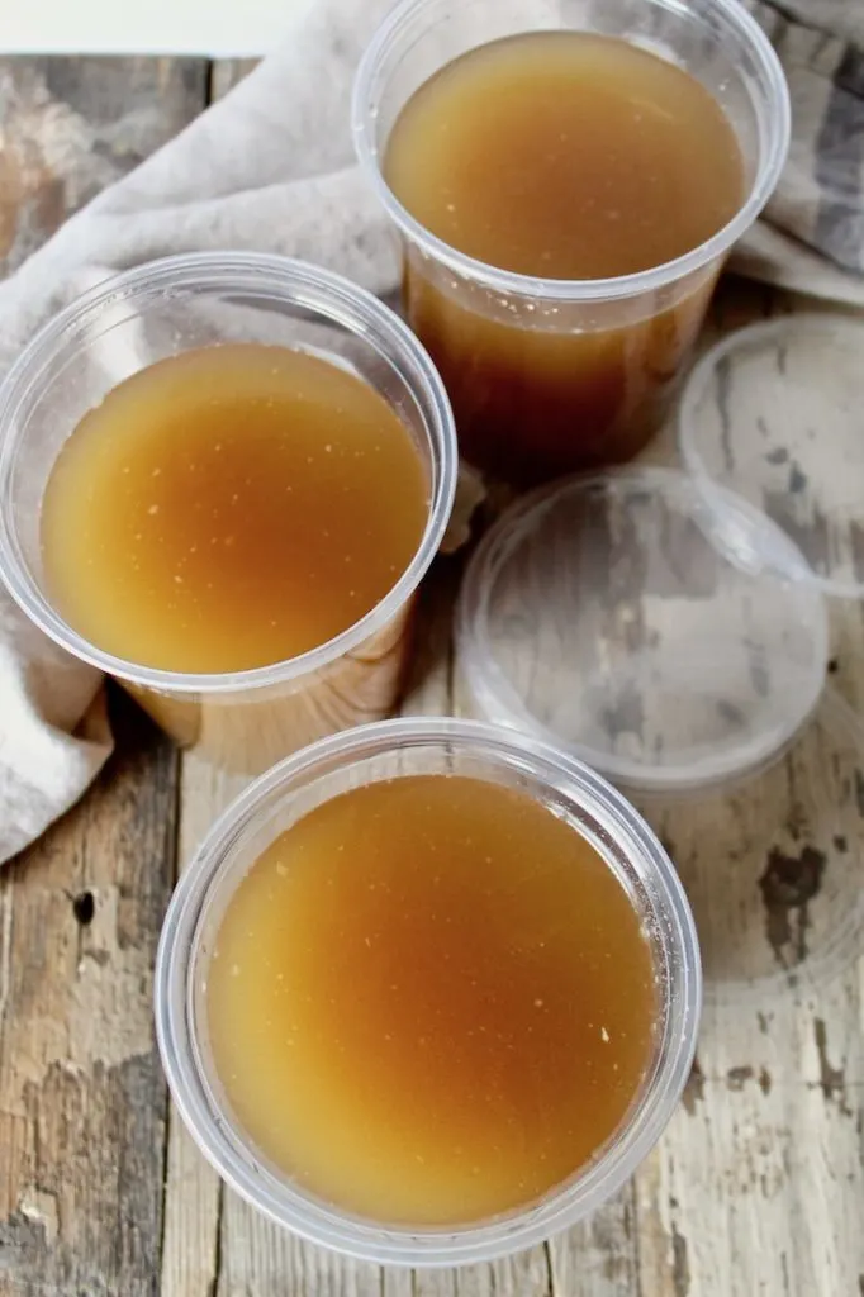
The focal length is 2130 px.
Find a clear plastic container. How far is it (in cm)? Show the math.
Location: (378, 765)
Opposite edges: (186, 1120), (650, 831)
Apparent size = sqrt((650 - 186)**2 + (1120 - 831)**2) = 547 px
Actual size ~ 13.1 cm
Distance = focal length * actual size / apparent size = 2130 * 13.1 / 547 = 51.0 cm
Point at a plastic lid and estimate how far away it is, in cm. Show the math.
Location: (641, 630)
Opposite edges: (465, 578), (822, 684)
Apparent size = sqrt((822 - 465)**2 + (684 - 578)**2) = 372 px
Actual size ~ 10.5 cm
Distance = focal length * actual size / apparent size = 2130 * 10.5 / 372 = 60.1 cm
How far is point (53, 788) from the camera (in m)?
0.56
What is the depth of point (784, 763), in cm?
58.4
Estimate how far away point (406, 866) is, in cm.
52.1
